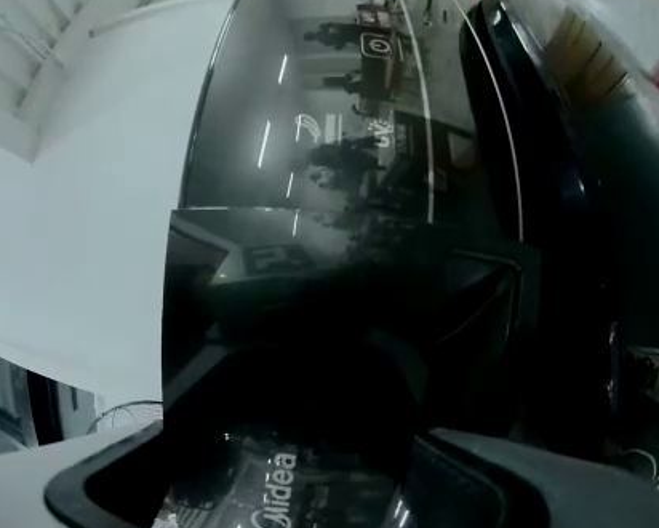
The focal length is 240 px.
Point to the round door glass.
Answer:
(279, 524)

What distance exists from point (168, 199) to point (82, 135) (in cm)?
75.7

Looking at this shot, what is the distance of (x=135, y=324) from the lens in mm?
712

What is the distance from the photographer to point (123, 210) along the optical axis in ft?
2.557

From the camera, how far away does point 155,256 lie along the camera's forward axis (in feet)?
2.545

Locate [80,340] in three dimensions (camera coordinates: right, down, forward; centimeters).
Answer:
(-104.2, 28.0, 65.5)

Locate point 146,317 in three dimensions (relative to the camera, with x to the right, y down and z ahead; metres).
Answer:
(-0.682, 0.181, 0.725)

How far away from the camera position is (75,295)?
2.246 ft

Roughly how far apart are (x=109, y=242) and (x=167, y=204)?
0.301 metres

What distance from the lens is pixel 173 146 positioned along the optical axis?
0.864 m

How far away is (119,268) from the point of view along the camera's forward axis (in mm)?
741

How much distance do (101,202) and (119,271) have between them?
1.120 feet

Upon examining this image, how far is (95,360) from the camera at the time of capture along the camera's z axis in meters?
0.649

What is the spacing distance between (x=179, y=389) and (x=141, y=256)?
969 mm

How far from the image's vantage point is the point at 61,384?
0.618 meters
